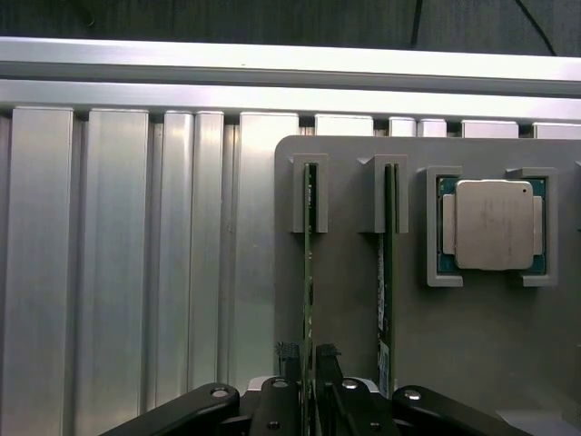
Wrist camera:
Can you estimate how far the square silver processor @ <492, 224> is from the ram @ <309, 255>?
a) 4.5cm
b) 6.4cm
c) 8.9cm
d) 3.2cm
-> c
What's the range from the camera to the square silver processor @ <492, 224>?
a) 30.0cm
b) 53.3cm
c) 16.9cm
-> c
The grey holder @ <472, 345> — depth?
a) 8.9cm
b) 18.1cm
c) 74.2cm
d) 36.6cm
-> b
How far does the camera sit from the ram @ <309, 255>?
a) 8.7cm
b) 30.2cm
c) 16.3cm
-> c
